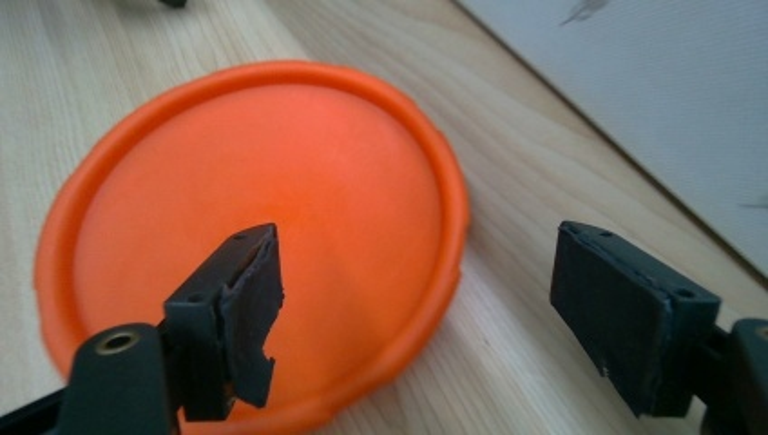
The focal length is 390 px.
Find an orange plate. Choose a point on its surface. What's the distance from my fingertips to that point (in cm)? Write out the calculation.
Where the fingertips would meet: pixel (414, 247), depth ≈ 11.2 cm
Orange plate: pixel (288, 144), depth ≈ 16.7 cm
Forward = object depth - fingertip depth = 16.7 - 11.2 = 5.5 cm
Right of the fingertips ≈ -4.9 cm
Down from the fingertips ≈ -4.0 cm
Straight-line distance = √(forward² + right² + down²) = √(5.5² + (-4.9)² + (-4.0)²) = 8.4 cm
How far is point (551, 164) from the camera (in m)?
0.17
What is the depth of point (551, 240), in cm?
15.1
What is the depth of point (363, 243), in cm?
14.7
